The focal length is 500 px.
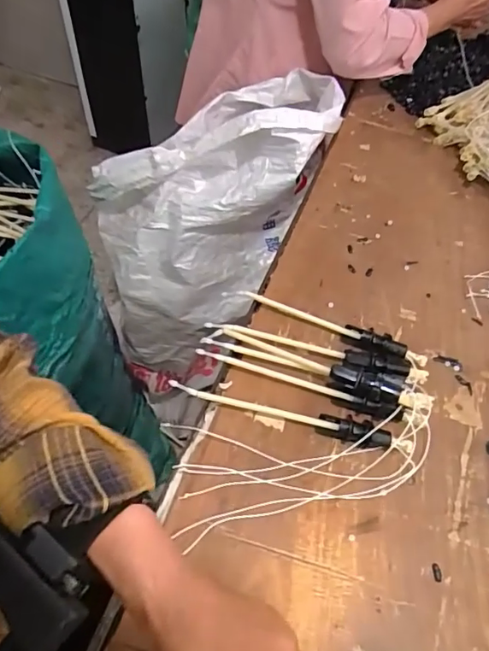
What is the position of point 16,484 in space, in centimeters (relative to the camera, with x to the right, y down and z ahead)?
(-12.7, 9.0, 29.9)

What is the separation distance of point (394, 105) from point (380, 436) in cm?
58.6

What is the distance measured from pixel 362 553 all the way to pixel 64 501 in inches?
9.83

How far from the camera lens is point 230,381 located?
0.495 metres

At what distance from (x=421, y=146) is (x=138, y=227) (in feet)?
1.461

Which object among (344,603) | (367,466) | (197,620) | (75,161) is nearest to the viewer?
(197,620)

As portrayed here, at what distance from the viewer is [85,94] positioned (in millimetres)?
1494

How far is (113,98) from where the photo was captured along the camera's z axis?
146.9cm

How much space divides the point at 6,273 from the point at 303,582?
1.360 ft

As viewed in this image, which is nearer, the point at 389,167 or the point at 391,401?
the point at 391,401

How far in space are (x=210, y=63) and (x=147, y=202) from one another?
0.344m

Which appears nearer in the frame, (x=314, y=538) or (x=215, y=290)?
(x=314, y=538)

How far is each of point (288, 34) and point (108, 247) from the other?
0.458 metres

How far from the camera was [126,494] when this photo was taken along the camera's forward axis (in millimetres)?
297

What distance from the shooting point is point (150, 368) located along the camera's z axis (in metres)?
0.988

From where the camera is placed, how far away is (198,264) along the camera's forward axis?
30.33 inches

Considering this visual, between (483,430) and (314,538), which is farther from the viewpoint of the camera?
(483,430)

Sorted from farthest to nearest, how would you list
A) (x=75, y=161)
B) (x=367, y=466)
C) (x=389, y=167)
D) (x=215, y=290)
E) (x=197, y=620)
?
1. (x=75, y=161)
2. (x=215, y=290)
3. (x=389, y=167)
4. (x=367, y=466)
5. (x=197, y=620)

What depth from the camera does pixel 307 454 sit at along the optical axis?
45.5 centimetres

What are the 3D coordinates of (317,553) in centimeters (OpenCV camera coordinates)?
(6.0, 18.5, 41.2)

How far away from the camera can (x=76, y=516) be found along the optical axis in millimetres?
289

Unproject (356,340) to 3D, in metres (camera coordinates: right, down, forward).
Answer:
(0.118, 0.016, 0.520)

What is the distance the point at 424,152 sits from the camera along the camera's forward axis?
2.426ft
